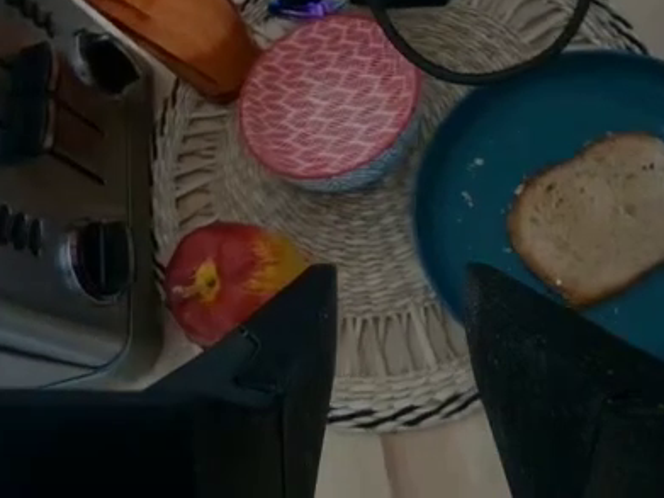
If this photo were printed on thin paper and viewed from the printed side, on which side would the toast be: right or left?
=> right
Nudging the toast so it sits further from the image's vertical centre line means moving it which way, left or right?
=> right
